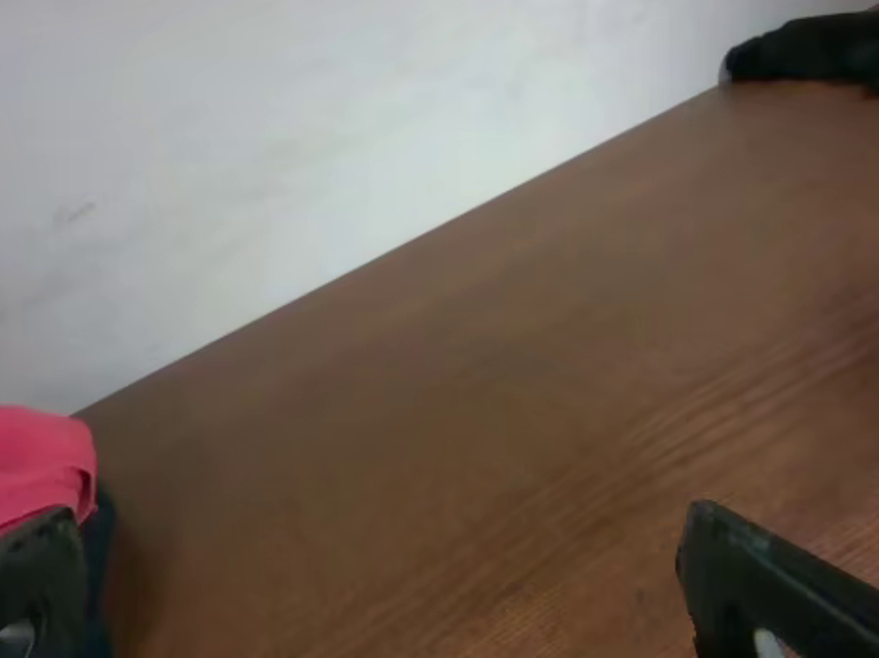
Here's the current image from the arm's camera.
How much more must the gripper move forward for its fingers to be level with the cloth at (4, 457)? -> Approx. 209 millimetres.
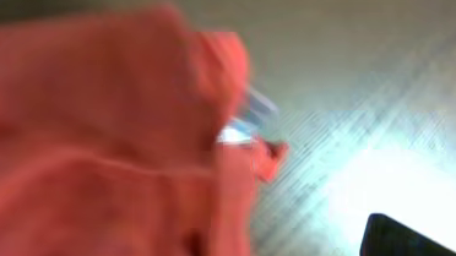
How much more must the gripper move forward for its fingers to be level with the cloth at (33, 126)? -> Approx. 67 millimetres.
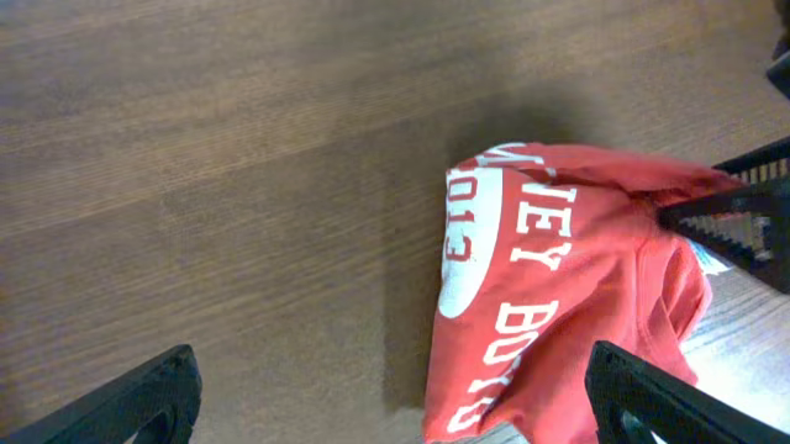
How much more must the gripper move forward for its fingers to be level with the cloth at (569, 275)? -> Approx. 151 millimetres.
